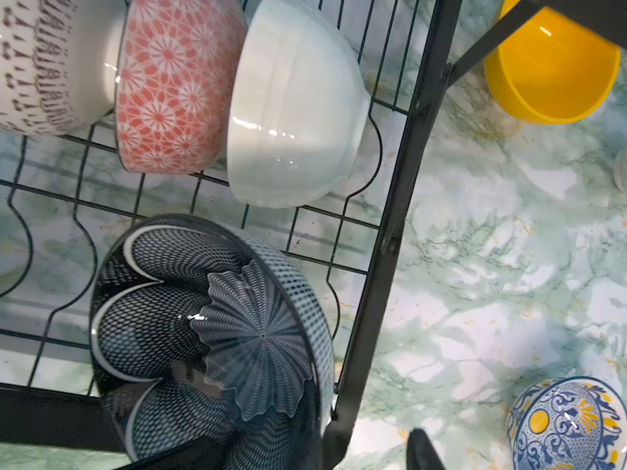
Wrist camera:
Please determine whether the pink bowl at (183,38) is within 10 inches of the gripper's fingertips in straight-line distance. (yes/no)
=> yes
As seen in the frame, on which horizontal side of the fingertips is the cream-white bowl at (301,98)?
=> left
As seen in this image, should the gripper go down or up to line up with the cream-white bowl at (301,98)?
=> up
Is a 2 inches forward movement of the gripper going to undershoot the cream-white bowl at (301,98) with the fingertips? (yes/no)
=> yes
